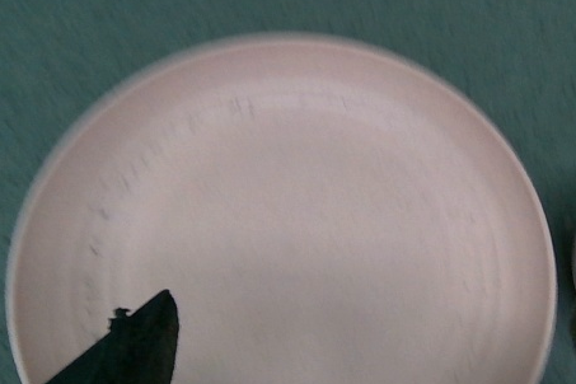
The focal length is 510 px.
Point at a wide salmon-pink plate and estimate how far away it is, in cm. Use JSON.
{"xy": [338, 223], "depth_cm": 24.7}
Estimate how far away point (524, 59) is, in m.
0.316
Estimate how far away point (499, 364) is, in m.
0.209
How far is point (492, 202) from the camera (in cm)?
24.1
